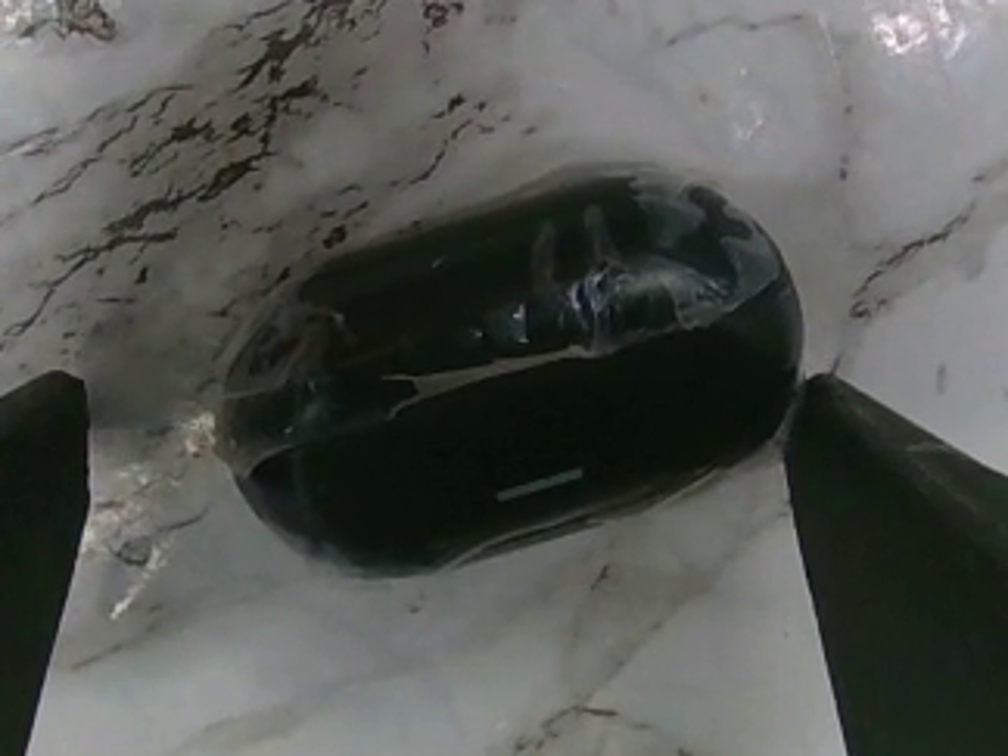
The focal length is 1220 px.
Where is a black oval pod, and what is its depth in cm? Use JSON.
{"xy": [499, 378], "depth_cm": 13.0}
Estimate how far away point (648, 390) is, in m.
0.132
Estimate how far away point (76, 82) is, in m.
0.141
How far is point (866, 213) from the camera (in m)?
0.152
